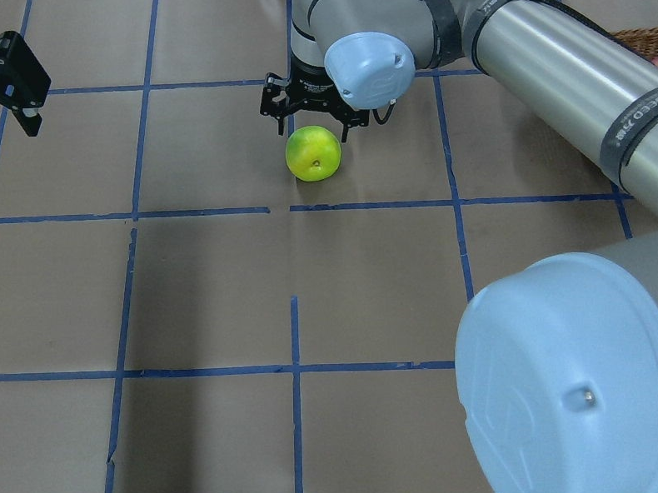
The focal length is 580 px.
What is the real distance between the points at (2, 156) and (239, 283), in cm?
45.4
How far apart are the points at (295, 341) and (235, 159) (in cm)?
30.4
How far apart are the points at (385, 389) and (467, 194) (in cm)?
31.7
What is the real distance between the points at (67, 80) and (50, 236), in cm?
29.1
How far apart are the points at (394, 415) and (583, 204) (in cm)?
42.3
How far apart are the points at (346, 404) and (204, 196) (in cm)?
37.0
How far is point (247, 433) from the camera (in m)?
0.754
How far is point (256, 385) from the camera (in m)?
0.777
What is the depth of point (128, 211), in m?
0.900
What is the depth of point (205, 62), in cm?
100.4
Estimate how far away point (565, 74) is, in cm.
43.3
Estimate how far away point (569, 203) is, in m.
0.862
